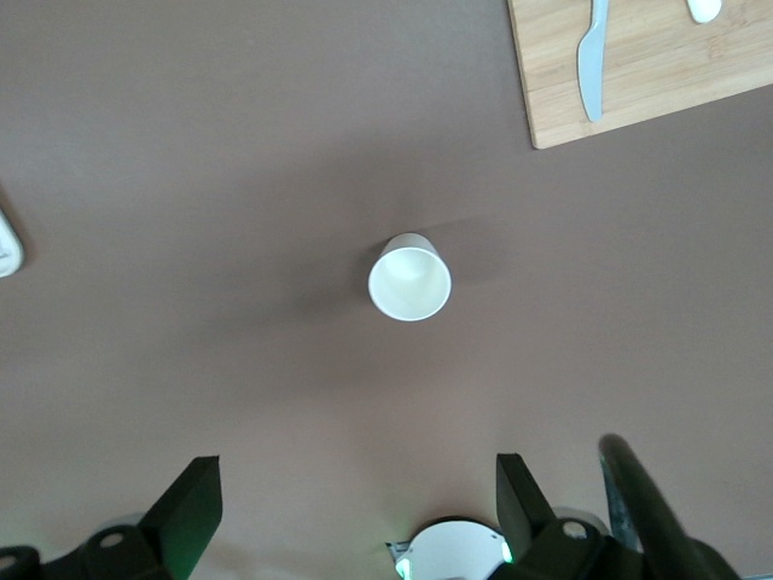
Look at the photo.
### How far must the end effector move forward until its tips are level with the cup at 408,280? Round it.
Around 0.33 m forward.

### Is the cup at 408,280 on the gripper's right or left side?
Right.

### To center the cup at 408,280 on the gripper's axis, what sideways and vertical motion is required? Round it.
Go 0.03 m right and 0.03 m up.

